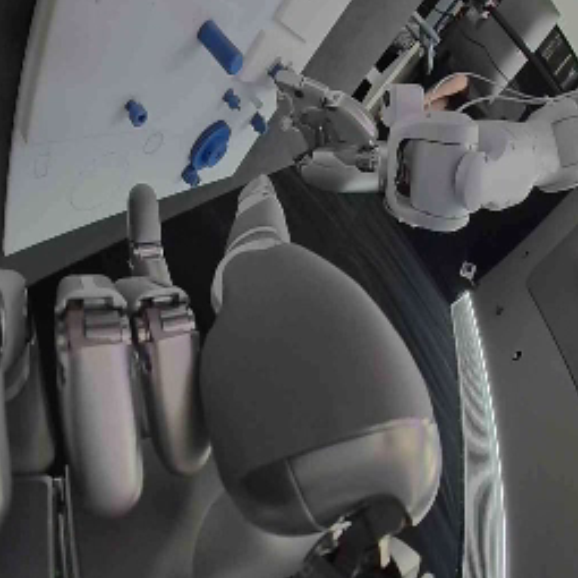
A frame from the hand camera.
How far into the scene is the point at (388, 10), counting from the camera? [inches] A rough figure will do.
20in
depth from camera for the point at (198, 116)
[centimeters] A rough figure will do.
29cm
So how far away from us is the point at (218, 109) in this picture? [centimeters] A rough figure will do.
31cm
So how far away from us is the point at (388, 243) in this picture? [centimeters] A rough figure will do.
242cm
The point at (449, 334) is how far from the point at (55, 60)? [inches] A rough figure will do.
129in
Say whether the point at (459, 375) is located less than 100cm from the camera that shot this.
no
